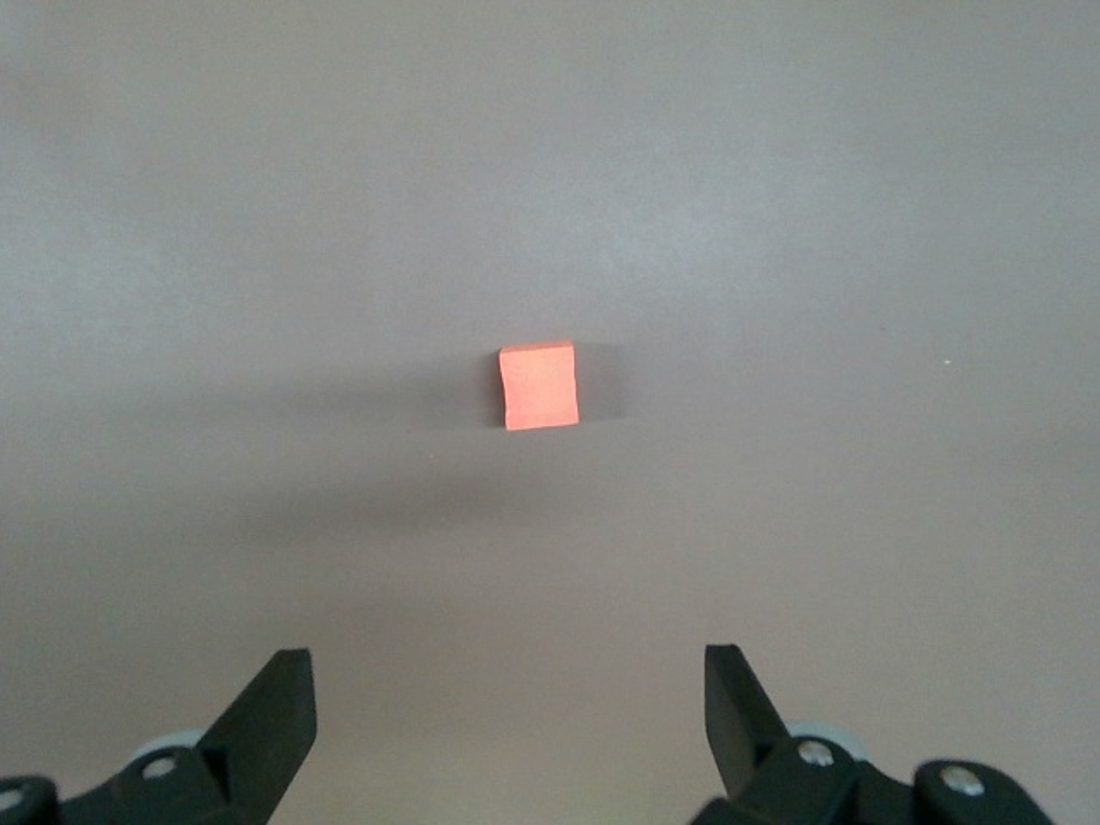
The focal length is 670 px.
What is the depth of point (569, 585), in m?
0.62
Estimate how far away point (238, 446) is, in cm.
59.3
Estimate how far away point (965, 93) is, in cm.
54.3
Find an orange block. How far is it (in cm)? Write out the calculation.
Location: (537, 370)
Endpoints: (536, 343), (543, 427)
Size in the image = √((543 − 536)² + (427 − 343)²) = 84 px
Actual size ≈ 6.7 cm
Depth = focal length × actual size ÷ size in the image = 670 × 6.7 ÷ 84 = 53.4 cm
